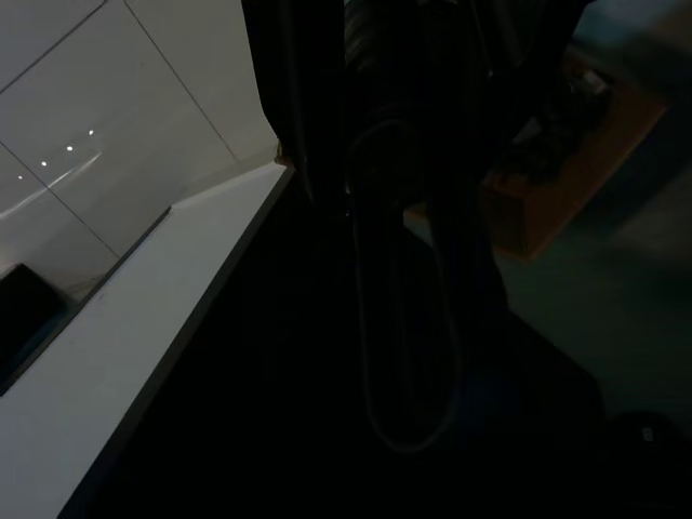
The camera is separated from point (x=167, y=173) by 86 cm.
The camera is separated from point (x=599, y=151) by 57 cm.
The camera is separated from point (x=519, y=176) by 69 cm.
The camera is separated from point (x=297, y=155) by 7 cm.
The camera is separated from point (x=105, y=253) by 105 cm.
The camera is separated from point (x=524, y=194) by 71 cm.
